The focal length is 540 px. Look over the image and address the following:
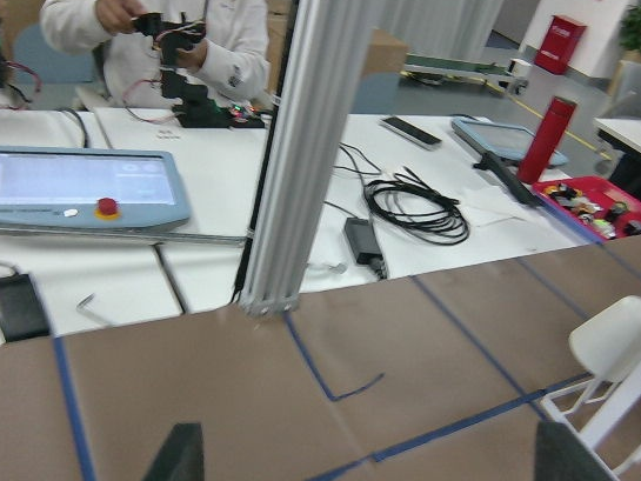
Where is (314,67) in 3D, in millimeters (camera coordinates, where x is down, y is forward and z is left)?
(-150, 471, 5)

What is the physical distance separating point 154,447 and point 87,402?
0.252ft

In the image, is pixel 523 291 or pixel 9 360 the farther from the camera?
pixel 523 291

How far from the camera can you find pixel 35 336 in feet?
1.88

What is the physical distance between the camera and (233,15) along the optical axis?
1.19 meters

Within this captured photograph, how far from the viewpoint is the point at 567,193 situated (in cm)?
124.5

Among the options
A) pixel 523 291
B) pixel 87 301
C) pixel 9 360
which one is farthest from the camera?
pixel 523 291

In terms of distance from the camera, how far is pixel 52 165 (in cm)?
83.4

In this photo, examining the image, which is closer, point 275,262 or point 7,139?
point 275,262

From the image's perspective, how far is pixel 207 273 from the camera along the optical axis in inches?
30.20

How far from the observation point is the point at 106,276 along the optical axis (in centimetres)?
71.4

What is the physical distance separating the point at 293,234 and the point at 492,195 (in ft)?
2.35

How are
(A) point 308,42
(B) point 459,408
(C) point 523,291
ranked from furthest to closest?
1. (C) point 523,291
2. (B) point 459,408
3. (A) point 308,42

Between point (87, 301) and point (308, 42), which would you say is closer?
point (308, 42)

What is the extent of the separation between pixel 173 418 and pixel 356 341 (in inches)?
8.97

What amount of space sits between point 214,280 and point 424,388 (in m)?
0.32

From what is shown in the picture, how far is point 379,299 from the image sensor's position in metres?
0.71

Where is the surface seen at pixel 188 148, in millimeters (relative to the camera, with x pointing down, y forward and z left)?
(-170, 1012, 244)

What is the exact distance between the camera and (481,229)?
105.4 centimetres

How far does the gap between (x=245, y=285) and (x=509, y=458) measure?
0.35 metres

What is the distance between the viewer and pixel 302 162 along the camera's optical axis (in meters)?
0.53

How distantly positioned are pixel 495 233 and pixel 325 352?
1.869 feet

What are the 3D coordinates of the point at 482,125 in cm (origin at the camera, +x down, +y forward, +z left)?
(-31.4, 146.6, -44.1)
